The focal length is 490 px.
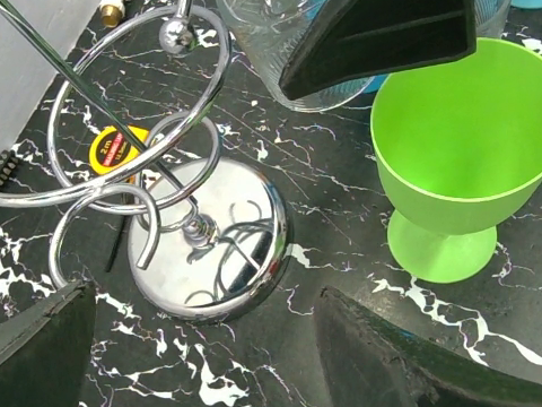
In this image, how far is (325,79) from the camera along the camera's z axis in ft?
0.754

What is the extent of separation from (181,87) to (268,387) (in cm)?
30.5

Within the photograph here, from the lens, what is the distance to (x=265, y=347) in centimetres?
37.7

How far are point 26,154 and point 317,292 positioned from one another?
36.0 centimetres

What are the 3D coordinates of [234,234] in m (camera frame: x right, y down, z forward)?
(-0.031, 0.026, 0.402)

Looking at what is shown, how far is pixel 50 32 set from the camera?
537 millimetres

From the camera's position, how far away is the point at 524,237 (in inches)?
14.45

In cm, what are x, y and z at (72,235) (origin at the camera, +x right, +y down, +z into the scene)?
(-19.6, 3.1, 46.2)

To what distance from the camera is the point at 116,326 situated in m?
0.413

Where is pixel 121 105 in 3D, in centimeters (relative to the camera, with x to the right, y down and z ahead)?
(-16.0, -10.4, 51.2)

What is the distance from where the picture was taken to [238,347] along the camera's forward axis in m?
0.381

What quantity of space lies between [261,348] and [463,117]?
0.711 feet

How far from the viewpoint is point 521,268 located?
36.0 centimetres

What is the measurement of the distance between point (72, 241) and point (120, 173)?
0.305m

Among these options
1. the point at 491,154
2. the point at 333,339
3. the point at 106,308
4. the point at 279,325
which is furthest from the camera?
the point at 106,308

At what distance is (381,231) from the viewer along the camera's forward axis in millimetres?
393

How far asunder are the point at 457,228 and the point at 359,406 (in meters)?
0.173

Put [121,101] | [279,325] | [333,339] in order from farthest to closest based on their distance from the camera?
[121,101] → [279,325] → [333,339]

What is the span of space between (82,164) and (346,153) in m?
0.267

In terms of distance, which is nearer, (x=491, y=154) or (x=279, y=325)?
(x=491, y=154)

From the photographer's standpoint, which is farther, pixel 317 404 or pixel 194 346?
pixel 194 346

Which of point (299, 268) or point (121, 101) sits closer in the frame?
point (299, 268)

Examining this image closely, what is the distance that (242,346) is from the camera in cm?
38.1
